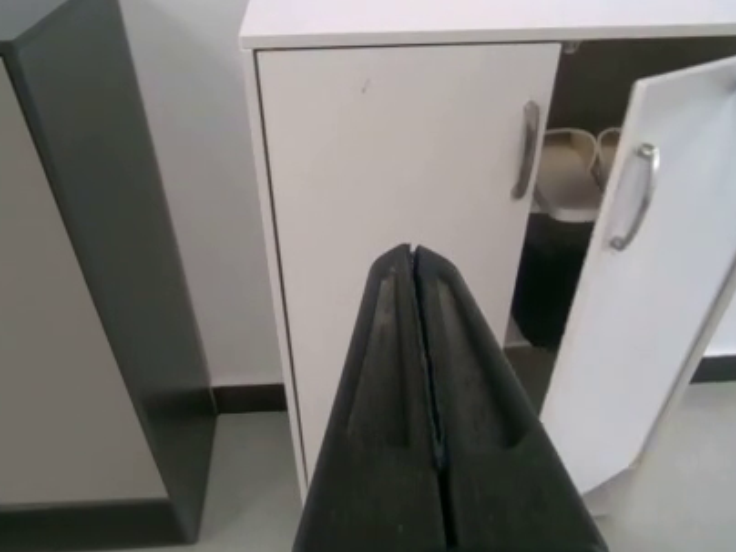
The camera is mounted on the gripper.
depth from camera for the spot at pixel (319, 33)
47.3 cm
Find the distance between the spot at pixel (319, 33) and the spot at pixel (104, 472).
65.0 cm
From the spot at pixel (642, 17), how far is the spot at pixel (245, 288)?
70.5 cm
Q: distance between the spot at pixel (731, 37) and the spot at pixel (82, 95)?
59.8 cm
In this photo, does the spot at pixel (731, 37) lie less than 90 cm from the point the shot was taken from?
Yes
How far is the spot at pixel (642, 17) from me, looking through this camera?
51.0 cm
